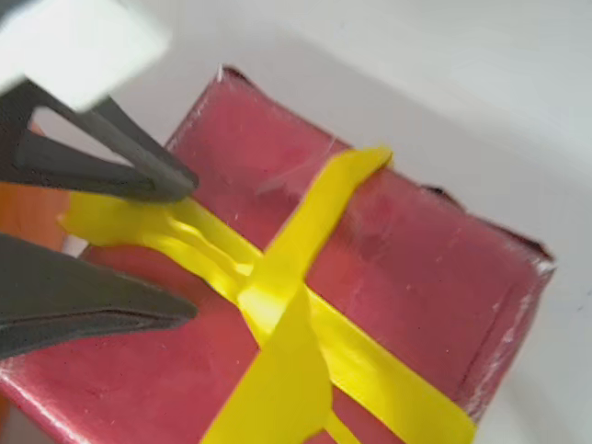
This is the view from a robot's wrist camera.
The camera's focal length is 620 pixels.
camera to the spot at (39, 13) distance pls
(in m)
=> 0.090
How far into the scene is the spot at (278, 211), counting from the camera in m?
=> 0.217
how far between the spot at (278, 211) and the spot at (39, 13)
(in m)
=> 0.134
Distance from the spot at (243, 282) to the spot at (424, 56) in m?
=> 0.190
Distance between the spot at (17, 327) and the spot at (207, 201) please
(in m)
=> 0.081
depth from camera for the spot at (207, 201)
(in m)
=> 0.215
Distance of the spot at (155, 305) from the lens in m?
=> 0.185
Please report how much more distance separates the camera from the spot at (424, 56) than from the spot at (17, 327). (in m)
=> 0.191
